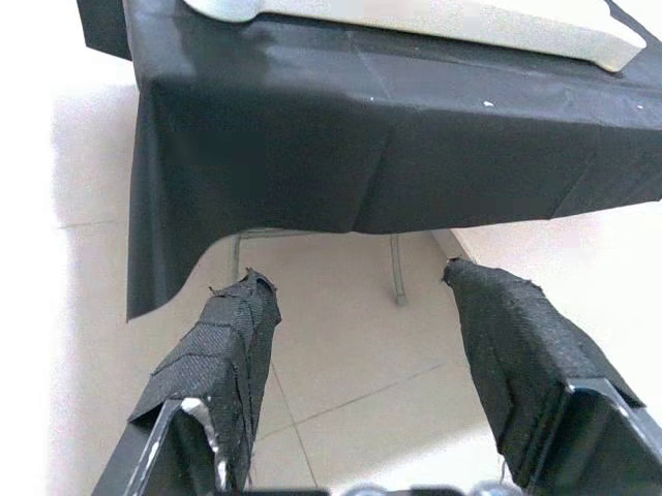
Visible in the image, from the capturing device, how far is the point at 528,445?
6.8 centimetres

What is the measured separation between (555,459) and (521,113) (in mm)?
345

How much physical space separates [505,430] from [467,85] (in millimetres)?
322

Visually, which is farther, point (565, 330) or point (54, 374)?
point (54, 374)

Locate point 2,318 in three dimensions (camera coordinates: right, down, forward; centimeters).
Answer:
(-59.3, 12.4, 74.4)

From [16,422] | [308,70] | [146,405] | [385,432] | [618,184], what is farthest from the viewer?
[385,432]

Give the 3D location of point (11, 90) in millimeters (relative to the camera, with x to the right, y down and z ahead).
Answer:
(-763, -377, 985)

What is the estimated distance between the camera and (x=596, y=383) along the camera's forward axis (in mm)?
61

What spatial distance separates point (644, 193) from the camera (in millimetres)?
518

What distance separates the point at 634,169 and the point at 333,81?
1.283ft

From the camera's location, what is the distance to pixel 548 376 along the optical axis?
6.4 centimetres

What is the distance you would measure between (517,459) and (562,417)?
14 millimetres

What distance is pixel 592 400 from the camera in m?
0.060

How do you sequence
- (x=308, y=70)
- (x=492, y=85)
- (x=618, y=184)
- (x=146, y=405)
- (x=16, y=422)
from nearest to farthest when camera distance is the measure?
(x=146, y=405) < (x=308, y=70) < (x=492, y=85) < (x=618, y=184) < (x=16, y=422)

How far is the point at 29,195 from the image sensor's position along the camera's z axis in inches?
34.35

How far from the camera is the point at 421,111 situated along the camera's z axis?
301 mm

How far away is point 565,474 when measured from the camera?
64 mm

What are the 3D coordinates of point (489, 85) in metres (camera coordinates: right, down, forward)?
(0.132, -0.140, 0.355)

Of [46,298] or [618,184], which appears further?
[46,298]

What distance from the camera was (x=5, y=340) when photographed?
729 mm

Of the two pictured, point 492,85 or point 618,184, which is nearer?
point 492,85

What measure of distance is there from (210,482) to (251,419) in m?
0.014

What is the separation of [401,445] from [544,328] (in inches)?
36.48
